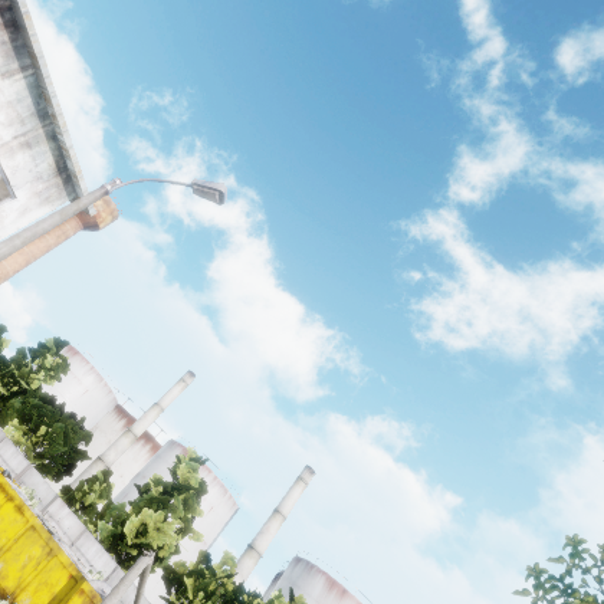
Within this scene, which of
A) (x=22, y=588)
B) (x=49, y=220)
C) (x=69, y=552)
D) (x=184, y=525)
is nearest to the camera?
(x=49, y=220)

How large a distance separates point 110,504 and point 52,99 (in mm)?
28099

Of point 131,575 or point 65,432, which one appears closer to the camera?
point 131,575

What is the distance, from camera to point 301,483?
61181 millimetres

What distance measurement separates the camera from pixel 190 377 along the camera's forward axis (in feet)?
222

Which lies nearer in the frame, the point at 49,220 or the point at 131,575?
the point at 49,220

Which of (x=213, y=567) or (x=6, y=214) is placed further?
(x=213, y=567)

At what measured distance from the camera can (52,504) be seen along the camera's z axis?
28769 mm

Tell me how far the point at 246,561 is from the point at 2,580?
39525mm

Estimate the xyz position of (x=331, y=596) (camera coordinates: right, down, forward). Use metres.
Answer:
(2.64, 30.19, 53.85)

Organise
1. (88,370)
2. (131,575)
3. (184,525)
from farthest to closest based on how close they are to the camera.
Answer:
1. (88,370)
2. (184,525)
3. (131,575)

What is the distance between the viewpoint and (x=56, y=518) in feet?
93.0

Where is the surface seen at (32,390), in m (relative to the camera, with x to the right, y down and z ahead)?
(-20.85, 6.53, 34.79)

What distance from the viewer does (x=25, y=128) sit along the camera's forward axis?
476 inches

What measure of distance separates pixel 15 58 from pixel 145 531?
26.8 metres

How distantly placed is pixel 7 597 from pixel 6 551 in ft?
5.72

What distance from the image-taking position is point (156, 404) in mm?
64589

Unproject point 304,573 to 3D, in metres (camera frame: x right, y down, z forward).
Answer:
(-0.22, 29.44, 56.34)

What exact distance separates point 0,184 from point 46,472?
87.5ft

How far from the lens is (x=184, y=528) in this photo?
3073 centimetres

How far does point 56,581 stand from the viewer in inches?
798

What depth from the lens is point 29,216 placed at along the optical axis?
13.7 m

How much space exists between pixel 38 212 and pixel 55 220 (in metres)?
5.53
